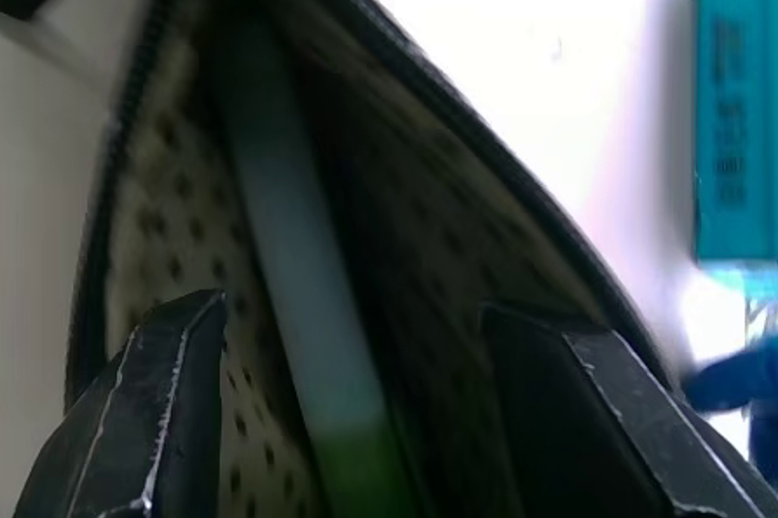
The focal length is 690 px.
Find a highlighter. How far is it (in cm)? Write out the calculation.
Pixel: (328, 398)
Edge pixels: (280, 328), (356, 307)
Size in the image = sqrt((356 - 280)^2 + (328 - 307)^2) = 79 px
True size ≈ 1.6 cm
Depth = focal length * true size / size in the image = 690 * 1.6 / 79 = 14.0 cm
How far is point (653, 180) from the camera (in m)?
0.372
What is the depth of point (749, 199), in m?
0.367
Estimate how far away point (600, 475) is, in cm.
6.5
